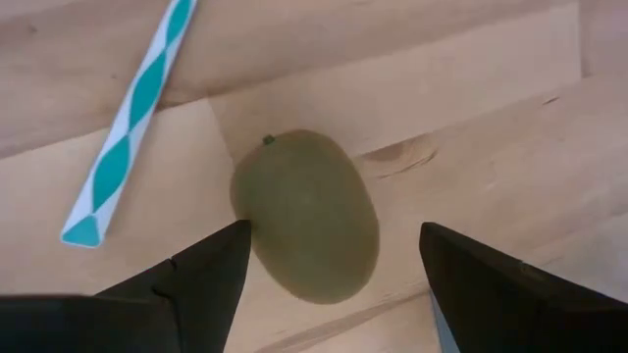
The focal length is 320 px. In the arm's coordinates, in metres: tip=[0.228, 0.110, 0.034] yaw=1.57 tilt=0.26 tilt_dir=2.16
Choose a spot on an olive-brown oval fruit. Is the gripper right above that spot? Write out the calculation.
Olive-brown oval fruit: pixel (299, 195)
Spot straight below the gripper: (327, 213)
Offset right in the image: about -0.010 m
Offset up in the image: about 0.007 m
Image right, in the arm's axes = (cos(yaw), sin(yaw)) = (cos(1.57), sin(1.57)) = (0.001, 1.000)
Image up, in the arm's axes = (-sin(yaw), cos(yaw)) = (-1.000, 0.001)
Move = offset right * image right + offset up * image up = -0.010 * (0.001, 1.000) + 0.007 * (-1.000, 0.001) = (-0.007, -0.010) m
Goal = tip + move = (0.228, 0.110) + (-0.007, -0.010) = (0.221, 0.100) m
Distance to move = sqrt((-0.007)^2 + (-0.010)^2) = 0.012 m
Lined up (within 0.02 m)? 0.012 < 0.02, so yes
